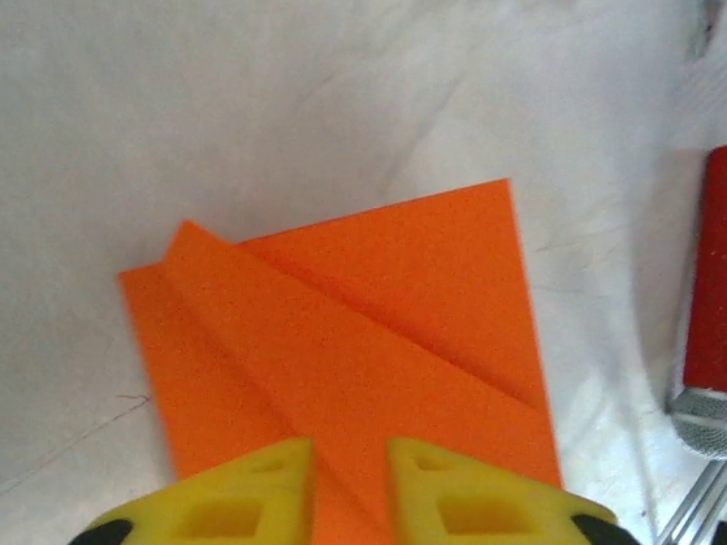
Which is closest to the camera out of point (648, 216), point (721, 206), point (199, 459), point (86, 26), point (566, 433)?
point (86, 26)

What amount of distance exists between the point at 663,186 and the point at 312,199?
0.298 m

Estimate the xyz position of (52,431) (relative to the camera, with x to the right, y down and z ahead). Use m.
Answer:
(-0.067, 0.034, 0.107)

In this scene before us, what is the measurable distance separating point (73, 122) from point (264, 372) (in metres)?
0.073

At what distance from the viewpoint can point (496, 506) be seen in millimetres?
72

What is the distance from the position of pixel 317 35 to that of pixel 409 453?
4.64 inches

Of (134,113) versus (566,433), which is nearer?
(134,113)

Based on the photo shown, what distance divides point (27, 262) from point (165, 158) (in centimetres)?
3.8

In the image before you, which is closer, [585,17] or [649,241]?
[585,17]

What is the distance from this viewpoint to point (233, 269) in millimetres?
128

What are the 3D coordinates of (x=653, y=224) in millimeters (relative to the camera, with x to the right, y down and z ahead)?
(192, -32, 342)

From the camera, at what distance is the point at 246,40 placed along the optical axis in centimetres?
13.1

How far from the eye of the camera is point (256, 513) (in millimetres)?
68

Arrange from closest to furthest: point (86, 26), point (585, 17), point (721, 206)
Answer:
1. point (86, 26)
2. point (585, 17)
3. point (721, 206)

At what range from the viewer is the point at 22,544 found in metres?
0.105

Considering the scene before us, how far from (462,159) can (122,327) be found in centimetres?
13.5

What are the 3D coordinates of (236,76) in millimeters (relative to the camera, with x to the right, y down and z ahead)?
(-33, -50, 129)

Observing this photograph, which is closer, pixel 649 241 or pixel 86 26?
pixel 86 26

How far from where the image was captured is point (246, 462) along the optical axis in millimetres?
79

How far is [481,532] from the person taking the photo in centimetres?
7.3

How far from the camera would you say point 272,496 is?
0.069m

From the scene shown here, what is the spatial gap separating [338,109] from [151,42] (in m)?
0.057

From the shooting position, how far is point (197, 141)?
0.406 feet
